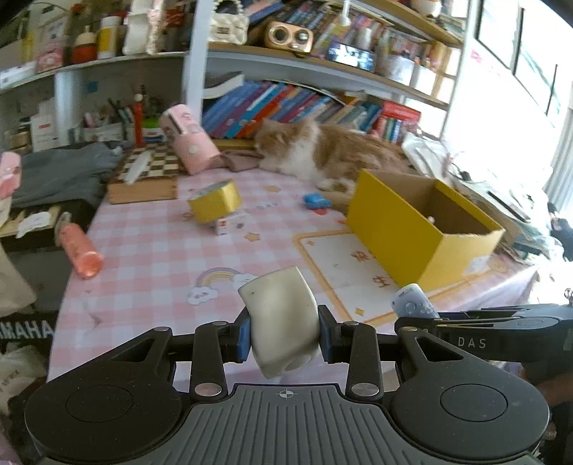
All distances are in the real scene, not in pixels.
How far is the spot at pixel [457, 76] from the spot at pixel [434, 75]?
roughly 14.2 centimetres

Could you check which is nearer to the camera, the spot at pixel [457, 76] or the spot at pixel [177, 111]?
the spot at pixel [177, 111]

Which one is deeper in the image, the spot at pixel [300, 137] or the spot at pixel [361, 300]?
the spot at pixel [300, 137]

